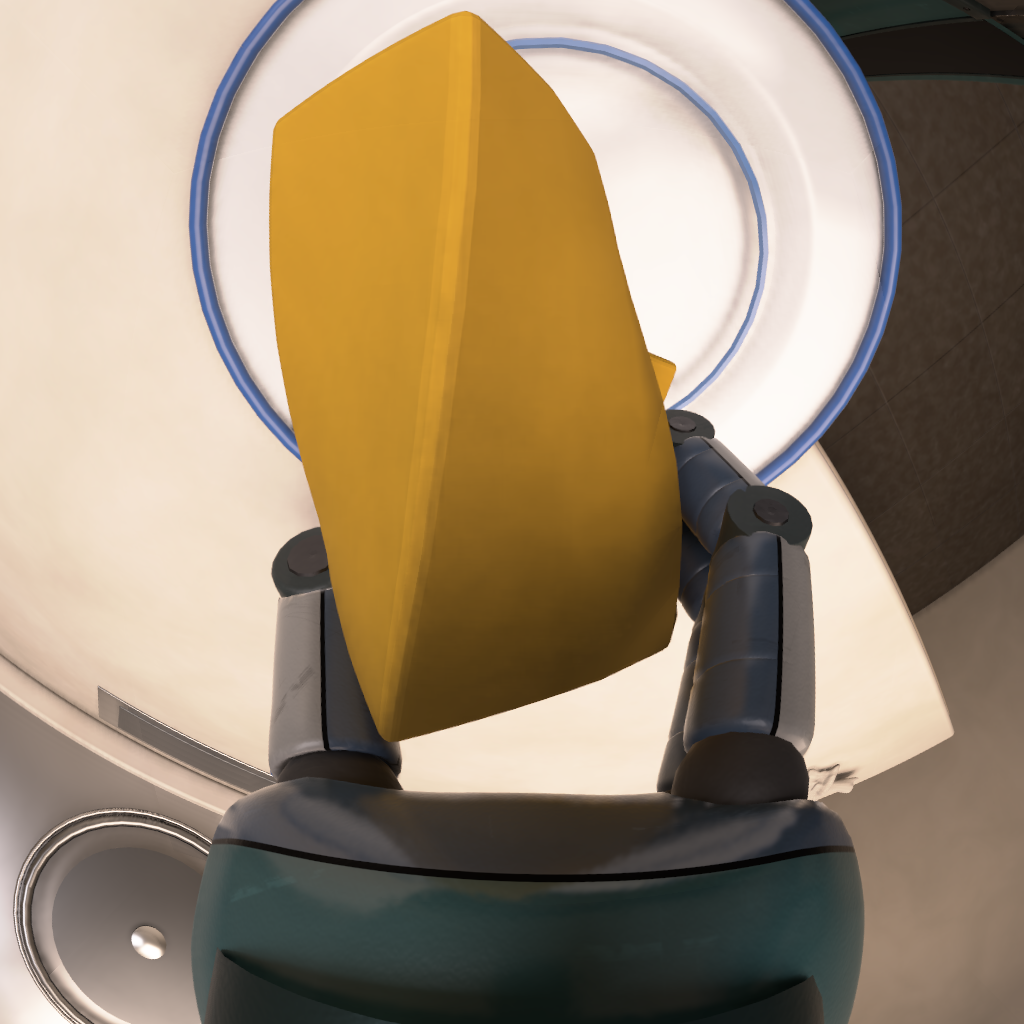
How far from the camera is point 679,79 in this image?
6.75 inches

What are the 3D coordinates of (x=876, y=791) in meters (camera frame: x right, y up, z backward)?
(1.630, -1.250, -1.573)

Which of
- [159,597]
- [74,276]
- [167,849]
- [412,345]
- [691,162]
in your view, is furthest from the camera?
[167,849]

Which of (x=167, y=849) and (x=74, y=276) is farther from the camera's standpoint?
(x=167, y=849)

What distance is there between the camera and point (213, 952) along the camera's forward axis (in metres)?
0.028

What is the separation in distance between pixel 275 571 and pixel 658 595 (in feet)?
0.211

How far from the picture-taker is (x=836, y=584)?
17.13 inches

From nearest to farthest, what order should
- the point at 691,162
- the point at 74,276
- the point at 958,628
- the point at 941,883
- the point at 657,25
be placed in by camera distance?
the point at 657,25, the point at 691,162, the point at 74,276, the point at 941,883, the point at 958,628

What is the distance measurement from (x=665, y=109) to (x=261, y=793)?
30.5 cm

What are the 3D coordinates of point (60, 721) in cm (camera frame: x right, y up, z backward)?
(-118.3, -54.9, -84.9)

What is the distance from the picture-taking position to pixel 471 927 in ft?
0.089

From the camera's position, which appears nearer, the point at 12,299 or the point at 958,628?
the point at 12,299

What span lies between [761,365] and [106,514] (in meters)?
0.620

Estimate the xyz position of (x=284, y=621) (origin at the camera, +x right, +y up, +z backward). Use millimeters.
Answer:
(-36, -17, -73)

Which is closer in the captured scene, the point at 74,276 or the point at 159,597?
the point at 74,276

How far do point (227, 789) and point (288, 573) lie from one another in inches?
58.48

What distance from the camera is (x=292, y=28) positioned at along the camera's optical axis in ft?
0.508

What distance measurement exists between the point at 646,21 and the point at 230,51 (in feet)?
0.758

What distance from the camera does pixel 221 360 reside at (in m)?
0.307

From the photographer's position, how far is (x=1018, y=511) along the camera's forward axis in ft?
4.649

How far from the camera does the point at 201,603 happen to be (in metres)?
0.505

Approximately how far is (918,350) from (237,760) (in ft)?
6.810

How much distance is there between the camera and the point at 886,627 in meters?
0.487
